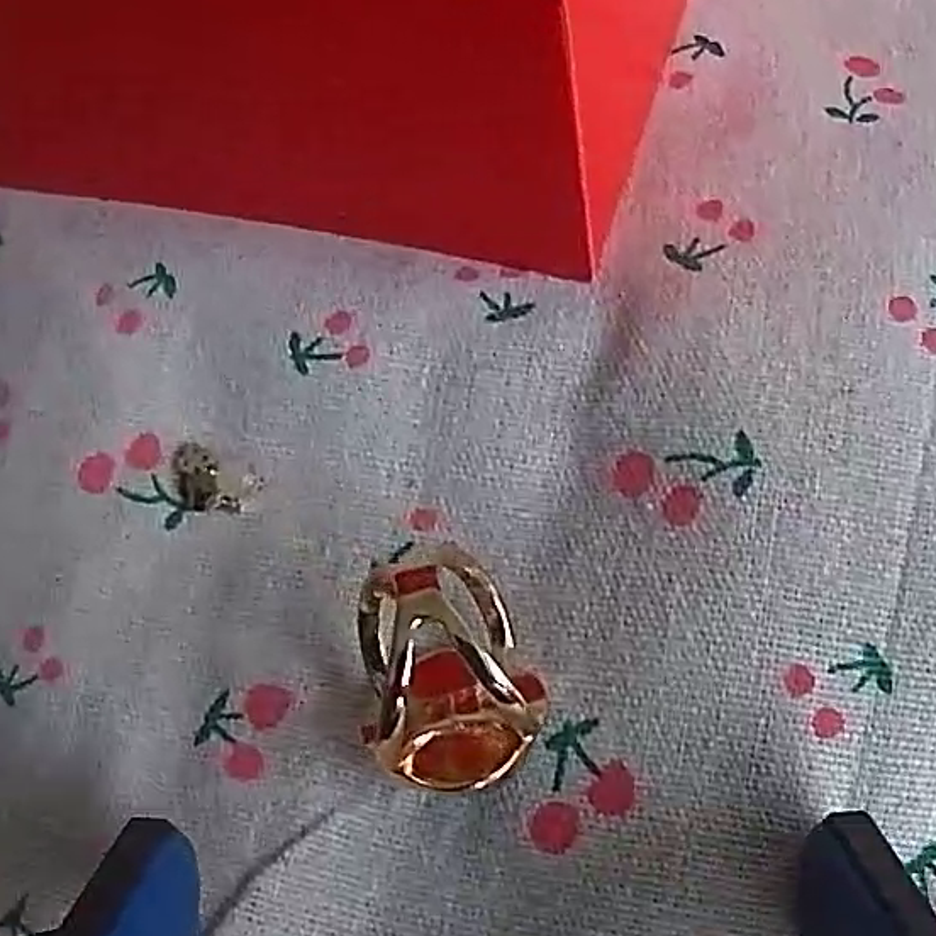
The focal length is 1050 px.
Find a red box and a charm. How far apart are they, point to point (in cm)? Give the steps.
Red box: at (416, 105), depth ≈ 11.5 cm
Charm: at (455, 711), depth ≈ 12.0 cm
Offset across the image ≈ 7.1 cm
Depth offset = 12.0 − 11.5 = 0.5 cm
Distance = √(offset across the image² + depth offset²) = √(7.1² + 0.5²) = 7.1 cm
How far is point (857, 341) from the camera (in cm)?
13.2
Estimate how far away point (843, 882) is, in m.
0.099
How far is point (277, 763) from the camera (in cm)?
13.0
